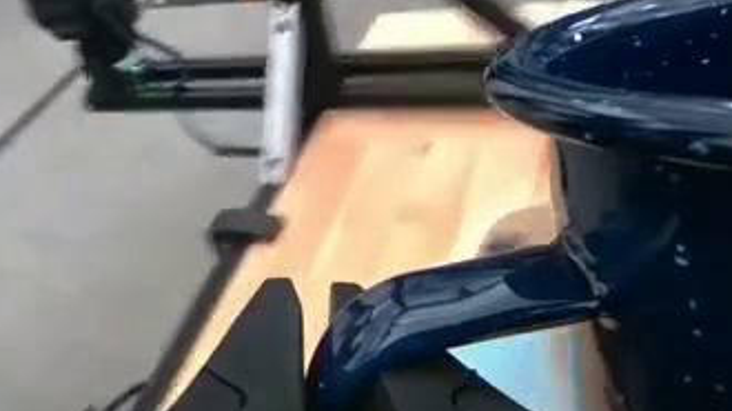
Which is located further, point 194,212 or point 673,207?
point 194,212

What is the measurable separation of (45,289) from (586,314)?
6.814 feet

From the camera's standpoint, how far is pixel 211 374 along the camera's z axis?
0.075m

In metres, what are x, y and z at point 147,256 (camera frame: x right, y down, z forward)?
(-0.617, 0.144, 1.980)

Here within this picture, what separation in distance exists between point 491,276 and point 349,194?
1.593ft

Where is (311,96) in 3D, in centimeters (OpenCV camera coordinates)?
(-5.2, -10.0, 66.4)

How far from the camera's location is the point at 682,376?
0.087 metres

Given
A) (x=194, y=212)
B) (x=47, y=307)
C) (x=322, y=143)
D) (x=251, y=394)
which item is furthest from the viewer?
(x=194, y=212)

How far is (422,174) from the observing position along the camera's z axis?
0.577 m

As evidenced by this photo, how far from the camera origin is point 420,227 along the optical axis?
1.746 ft

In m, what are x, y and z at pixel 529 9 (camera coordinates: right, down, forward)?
(0.158, -0.193, 0.741)

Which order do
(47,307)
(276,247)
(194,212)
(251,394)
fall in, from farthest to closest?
1. (194,212)
2. (47,307)
3. (276,247)
4. (251,394)

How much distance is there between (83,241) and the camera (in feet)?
6.814

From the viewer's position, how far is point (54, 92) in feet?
9.366

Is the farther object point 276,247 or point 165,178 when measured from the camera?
point 165,178

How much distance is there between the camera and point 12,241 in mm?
2132

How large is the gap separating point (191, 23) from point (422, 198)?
286.2 centimetres

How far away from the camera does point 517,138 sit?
1.940ft

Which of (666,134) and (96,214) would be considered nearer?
(666,134)

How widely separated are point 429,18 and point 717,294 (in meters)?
0.723

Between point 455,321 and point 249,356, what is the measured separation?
2.4cm

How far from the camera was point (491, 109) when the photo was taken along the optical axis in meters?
0.627

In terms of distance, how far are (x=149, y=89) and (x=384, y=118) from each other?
28.3 centimetres
